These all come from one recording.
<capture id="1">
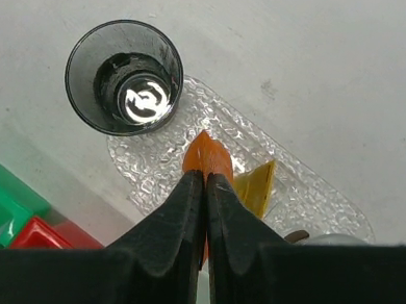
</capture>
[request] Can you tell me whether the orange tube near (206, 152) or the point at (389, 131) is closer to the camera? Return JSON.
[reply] {"value": "orange tube near (206, 152)"}
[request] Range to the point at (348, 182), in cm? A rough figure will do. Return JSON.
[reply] {"value_cm": 39}
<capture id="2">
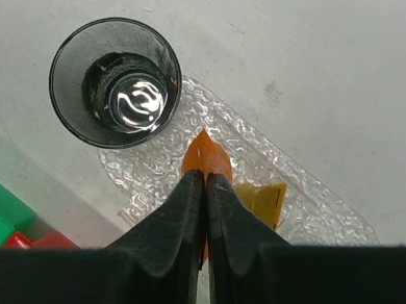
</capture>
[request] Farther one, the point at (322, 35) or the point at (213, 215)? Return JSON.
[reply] {"value": "point at (322, 35)"}
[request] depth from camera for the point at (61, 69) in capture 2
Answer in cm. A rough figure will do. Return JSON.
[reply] {"value_cm": 26}
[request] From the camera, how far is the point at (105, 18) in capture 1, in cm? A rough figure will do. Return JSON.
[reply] {"value_cm": 40}
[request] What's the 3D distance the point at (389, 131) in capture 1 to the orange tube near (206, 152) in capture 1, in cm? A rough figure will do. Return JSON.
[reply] {"value_cm": 30}
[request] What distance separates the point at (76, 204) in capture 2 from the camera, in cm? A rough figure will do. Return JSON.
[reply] {"value_cm": 37}
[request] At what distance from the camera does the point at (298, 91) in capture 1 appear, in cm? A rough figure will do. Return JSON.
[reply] {"value_cm": 40}
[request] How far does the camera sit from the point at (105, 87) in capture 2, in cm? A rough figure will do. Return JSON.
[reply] {"value_cm": 33}
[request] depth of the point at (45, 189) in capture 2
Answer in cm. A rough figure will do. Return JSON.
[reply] {"value_cm": 37}
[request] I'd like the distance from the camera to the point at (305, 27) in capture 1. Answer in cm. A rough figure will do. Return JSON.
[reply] {"value_cm": 40}
